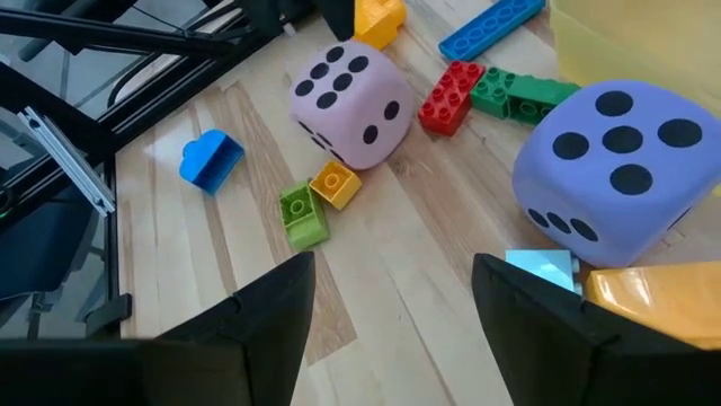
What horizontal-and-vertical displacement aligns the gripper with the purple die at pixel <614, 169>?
11.5 centimeters right / 0.9 centimeters up
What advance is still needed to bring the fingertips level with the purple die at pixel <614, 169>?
8.0 centimeters
